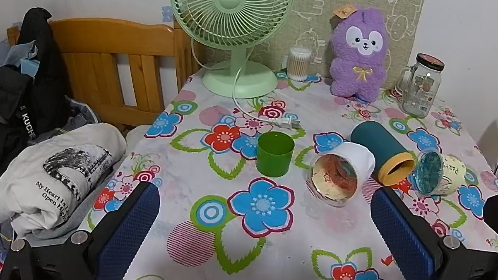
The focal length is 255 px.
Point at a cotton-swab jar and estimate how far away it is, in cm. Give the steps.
Position in the image: (299, 64)
Opposite edges: (295, 80), (301, 45)
Size in the image = √((301 − 295)² + (80 − 45)²) = 36 px
Physical size ≈ 8.7 cm
Distance = focal length × physical size / size in the image = 255 × 8.7 / 36 = 61.6 cm
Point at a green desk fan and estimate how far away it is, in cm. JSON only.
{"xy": [233, 8], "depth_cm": 39.1}
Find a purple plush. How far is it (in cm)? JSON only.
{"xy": [361, 55], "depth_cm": 52.1}
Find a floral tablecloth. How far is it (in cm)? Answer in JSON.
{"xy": [253, 270], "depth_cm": 23.2}
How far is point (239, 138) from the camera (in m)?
0.42
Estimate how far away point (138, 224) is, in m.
0.09
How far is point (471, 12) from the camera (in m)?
0.49
